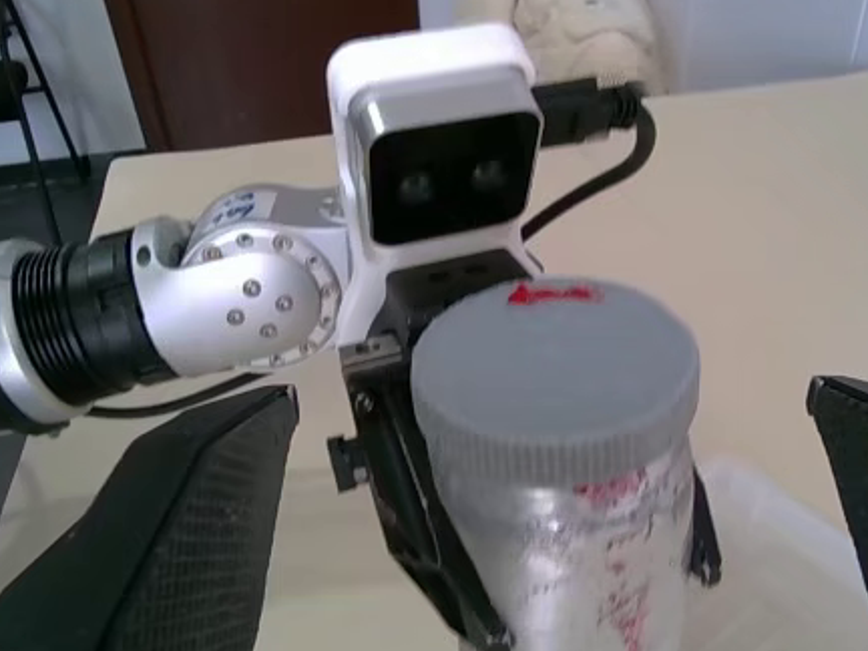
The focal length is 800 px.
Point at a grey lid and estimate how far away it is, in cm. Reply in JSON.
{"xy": [545, 378], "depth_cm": 13.3}
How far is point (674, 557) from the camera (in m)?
0.145
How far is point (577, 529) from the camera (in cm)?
13.0
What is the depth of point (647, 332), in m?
0.144
